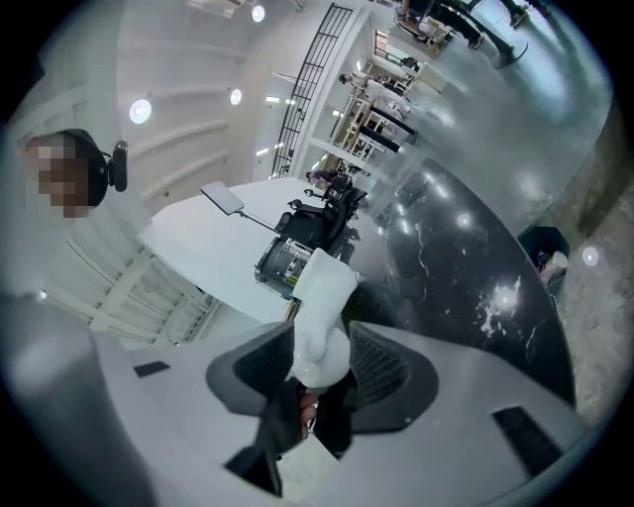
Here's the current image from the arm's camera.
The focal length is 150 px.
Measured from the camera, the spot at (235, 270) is 1.38 meters away.
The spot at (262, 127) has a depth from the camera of 5.32 meters.
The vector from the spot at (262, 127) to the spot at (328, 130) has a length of 2.99 meters.
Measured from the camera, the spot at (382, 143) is 1.68 meters away.
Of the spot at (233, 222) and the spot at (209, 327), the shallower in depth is the spot at (233, 222).
